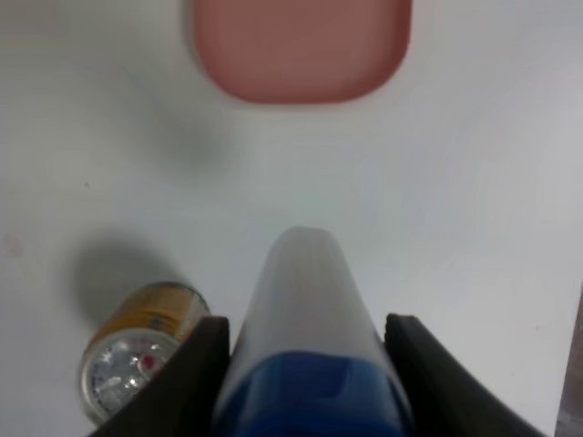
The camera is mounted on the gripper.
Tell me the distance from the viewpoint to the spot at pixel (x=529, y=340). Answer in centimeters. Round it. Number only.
39
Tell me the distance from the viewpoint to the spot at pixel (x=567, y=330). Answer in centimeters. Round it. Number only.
39
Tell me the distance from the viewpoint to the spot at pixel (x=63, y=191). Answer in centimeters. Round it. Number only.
35
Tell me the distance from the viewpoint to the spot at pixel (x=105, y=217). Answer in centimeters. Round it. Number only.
36
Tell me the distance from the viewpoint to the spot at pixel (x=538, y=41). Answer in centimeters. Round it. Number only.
37
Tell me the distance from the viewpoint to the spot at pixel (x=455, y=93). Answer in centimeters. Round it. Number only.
37
